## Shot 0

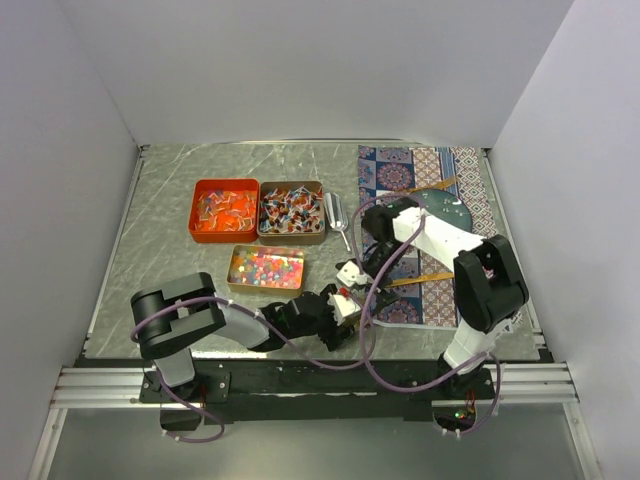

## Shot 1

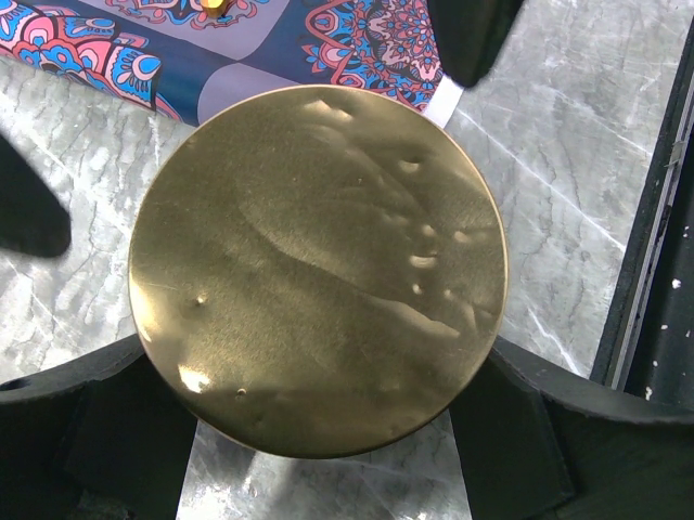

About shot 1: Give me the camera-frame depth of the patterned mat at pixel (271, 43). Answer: 7.0 inches.
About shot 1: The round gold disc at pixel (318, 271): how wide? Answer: 3.1 inches.
